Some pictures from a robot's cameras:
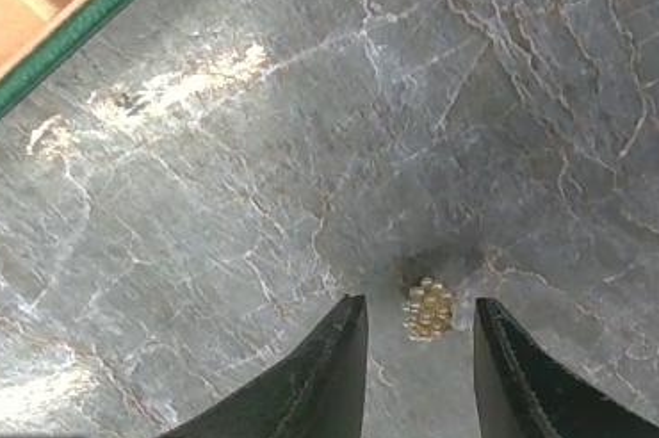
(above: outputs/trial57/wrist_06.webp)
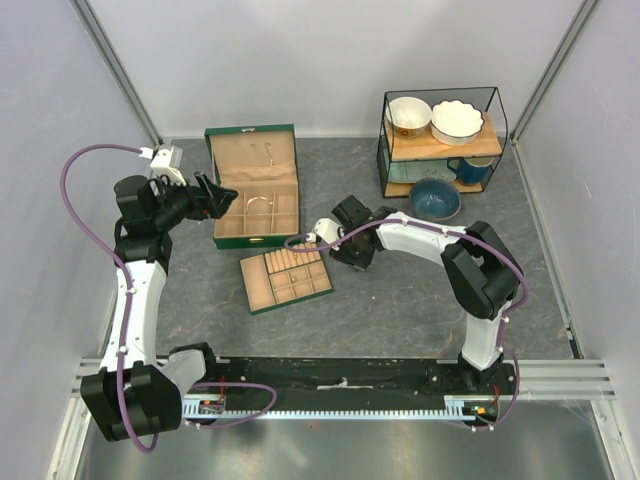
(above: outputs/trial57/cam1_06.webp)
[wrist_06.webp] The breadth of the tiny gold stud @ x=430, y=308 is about 0.012 meters.
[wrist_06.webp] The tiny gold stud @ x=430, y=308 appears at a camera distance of 0.154 meters.
